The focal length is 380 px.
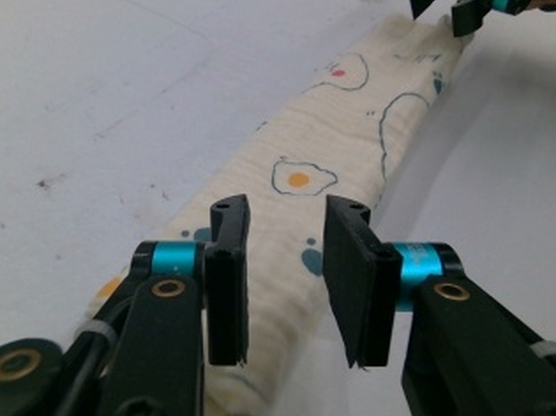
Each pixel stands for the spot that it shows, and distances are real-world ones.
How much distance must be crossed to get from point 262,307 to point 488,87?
10.80 inches

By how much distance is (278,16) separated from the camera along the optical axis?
0.323 metres

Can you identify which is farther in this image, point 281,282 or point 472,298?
point 281,282

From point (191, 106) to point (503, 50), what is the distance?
29.0 cm

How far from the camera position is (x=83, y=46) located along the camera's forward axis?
251mm

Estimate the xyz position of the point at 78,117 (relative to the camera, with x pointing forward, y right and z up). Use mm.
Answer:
(209, -113, 52)

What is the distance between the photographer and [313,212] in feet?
0.570

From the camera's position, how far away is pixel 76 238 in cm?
16.3

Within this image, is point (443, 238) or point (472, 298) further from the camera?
point (443, 238)

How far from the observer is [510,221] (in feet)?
0.727

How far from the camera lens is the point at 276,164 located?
0.632ft

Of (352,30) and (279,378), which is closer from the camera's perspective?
(279,378)

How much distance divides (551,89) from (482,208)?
0.174 m

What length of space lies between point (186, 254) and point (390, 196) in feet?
0.519

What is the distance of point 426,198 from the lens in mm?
220

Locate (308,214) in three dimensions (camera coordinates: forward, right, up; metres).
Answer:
(0.172, 0.013, -0.003)

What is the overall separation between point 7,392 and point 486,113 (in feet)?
1.028

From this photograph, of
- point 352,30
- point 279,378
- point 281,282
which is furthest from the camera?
point 352,30

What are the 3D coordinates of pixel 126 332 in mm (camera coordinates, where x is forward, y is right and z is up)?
(58, -24, -19)

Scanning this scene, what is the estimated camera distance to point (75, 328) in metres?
0.141

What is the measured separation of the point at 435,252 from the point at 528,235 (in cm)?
16.9

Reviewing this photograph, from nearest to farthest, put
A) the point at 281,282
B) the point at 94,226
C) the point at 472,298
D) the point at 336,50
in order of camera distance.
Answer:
the point at 472,298, the point at 281,282, the point at 94,226, the point at 336,50

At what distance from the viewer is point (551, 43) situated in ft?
1.239
